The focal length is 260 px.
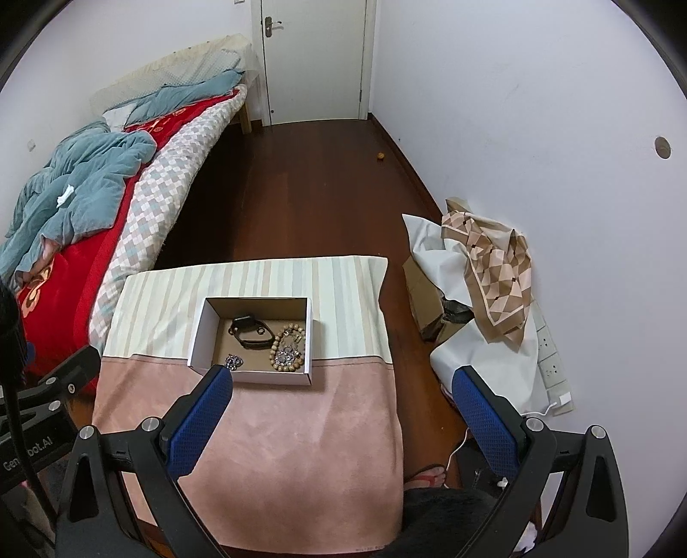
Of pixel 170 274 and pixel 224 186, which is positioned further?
pixel 224 186

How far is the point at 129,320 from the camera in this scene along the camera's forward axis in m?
0.435

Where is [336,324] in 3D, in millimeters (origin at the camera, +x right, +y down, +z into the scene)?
(-8, 57, 456)

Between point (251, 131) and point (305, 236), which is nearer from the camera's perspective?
point (305, 236)

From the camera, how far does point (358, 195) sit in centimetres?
138.0

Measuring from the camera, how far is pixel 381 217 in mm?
1289

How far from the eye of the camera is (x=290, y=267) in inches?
20.51

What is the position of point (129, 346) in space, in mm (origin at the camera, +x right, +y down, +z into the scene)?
(-434, 111, 405)

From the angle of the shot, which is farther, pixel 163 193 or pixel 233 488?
pixel 163 193

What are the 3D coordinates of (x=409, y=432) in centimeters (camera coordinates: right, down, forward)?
(21.8, 45.0, 74.2)

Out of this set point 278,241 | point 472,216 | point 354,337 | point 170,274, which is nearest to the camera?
point 354,337

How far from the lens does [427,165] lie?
1.244m

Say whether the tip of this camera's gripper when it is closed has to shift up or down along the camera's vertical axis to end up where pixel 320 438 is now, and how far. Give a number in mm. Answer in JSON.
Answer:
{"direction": "down", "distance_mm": 182}

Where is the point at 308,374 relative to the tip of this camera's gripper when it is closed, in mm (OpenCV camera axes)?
(-45, 74, 210)

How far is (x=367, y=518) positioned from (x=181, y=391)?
0.362 m

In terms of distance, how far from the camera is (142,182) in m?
0.652

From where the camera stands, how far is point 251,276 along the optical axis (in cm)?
50.7

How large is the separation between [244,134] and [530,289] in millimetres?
2291

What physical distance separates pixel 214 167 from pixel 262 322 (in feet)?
5.400

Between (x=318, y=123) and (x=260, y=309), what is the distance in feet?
7.046

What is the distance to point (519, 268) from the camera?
2.191 ft

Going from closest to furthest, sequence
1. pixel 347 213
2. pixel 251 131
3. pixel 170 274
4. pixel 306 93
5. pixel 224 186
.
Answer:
pixel 170 274, pixel 347 213, pixel 224 186, pixel 306 93, pixel 251 131

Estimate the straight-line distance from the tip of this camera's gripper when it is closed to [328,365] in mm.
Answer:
299

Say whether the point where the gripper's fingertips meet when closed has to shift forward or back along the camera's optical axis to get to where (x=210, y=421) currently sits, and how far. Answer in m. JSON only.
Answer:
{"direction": "back", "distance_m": 0.044}

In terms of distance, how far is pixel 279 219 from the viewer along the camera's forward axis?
1.260 metres

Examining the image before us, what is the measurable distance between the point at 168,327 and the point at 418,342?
0.792m

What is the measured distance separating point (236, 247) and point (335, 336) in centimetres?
89.9
